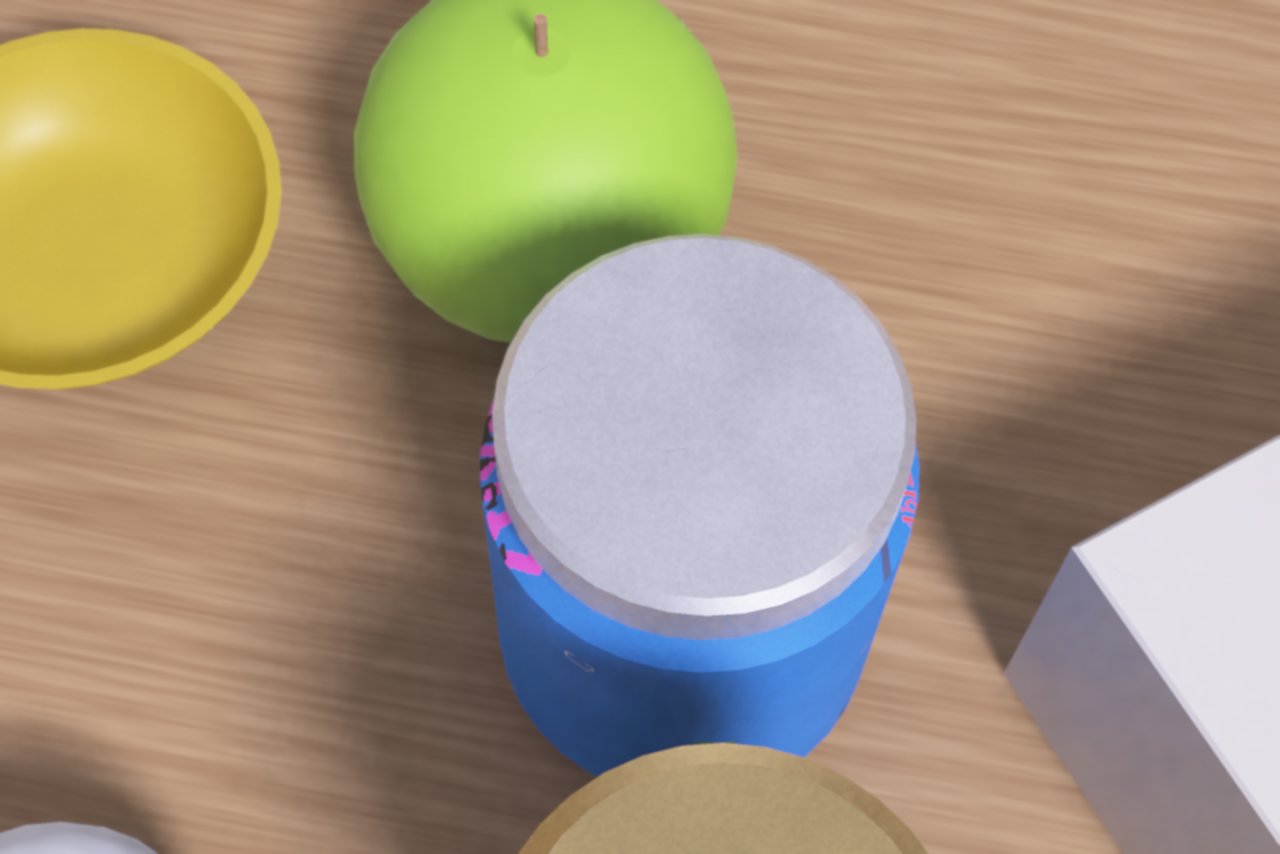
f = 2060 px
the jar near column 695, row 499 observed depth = 32.3 cm
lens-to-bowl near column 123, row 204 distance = 45.7 cm
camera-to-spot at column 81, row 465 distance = 43.3 cm
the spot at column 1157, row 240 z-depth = 46.2 cm
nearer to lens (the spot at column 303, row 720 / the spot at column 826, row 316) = the spot at column 826, row 316
